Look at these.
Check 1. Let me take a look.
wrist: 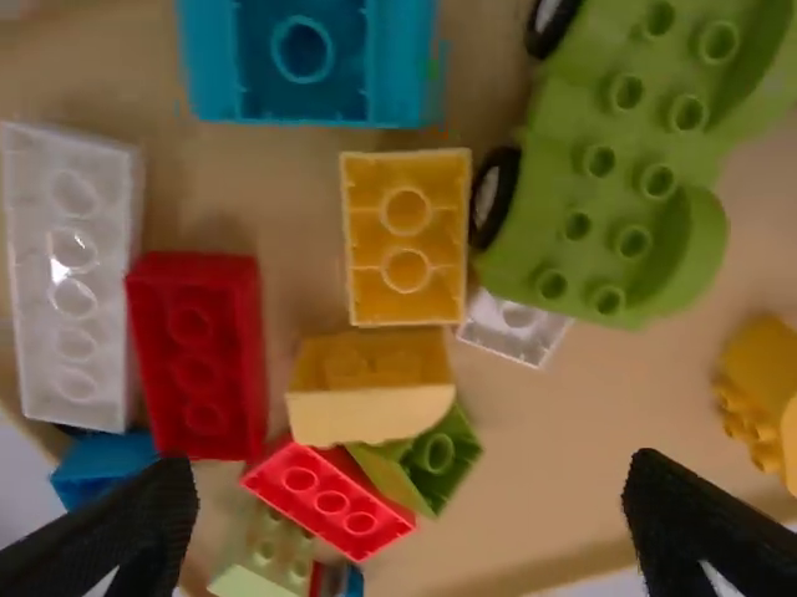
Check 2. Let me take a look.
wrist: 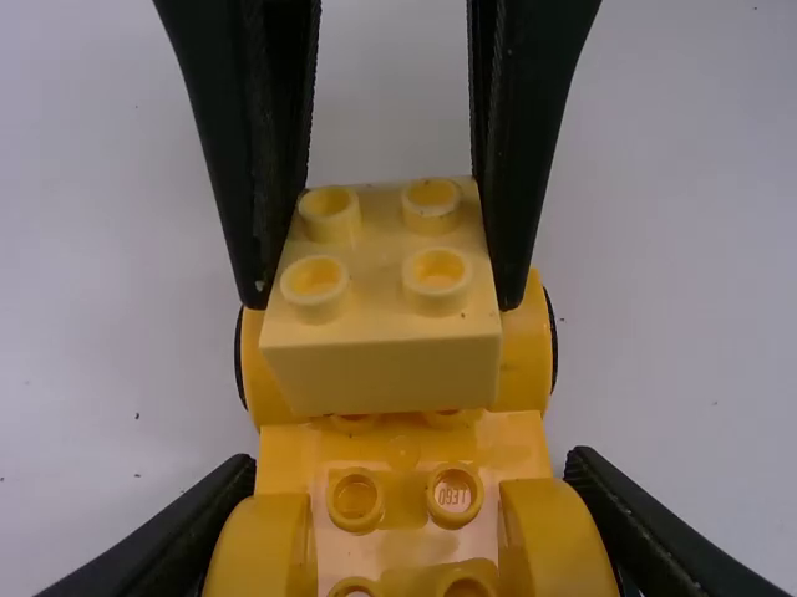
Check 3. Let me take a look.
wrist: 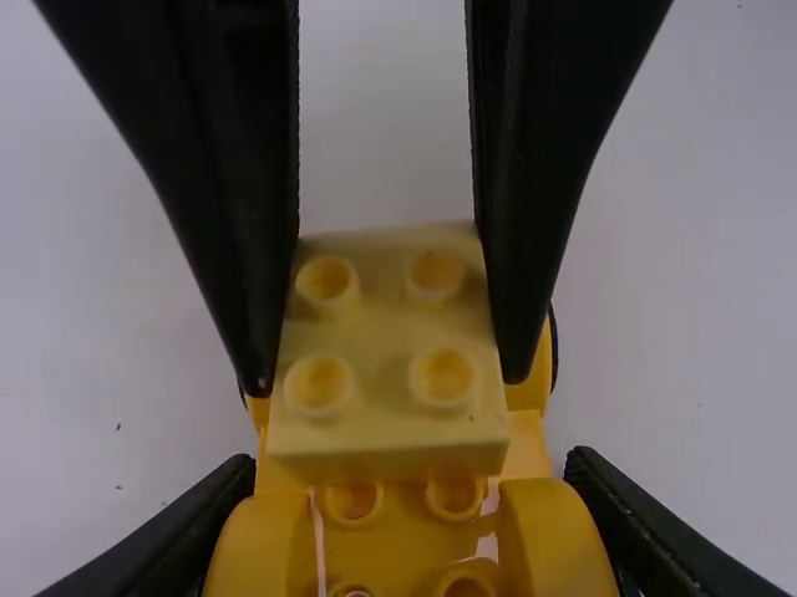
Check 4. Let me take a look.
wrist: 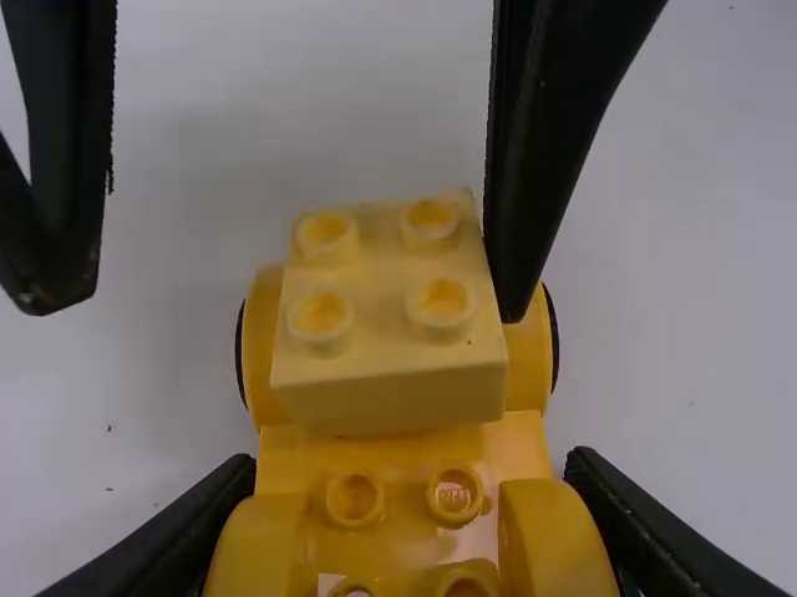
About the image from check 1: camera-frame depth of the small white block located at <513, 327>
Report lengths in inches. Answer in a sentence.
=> The camera sees the small white block located at <513, 327> at a depth of 6.2 inches.
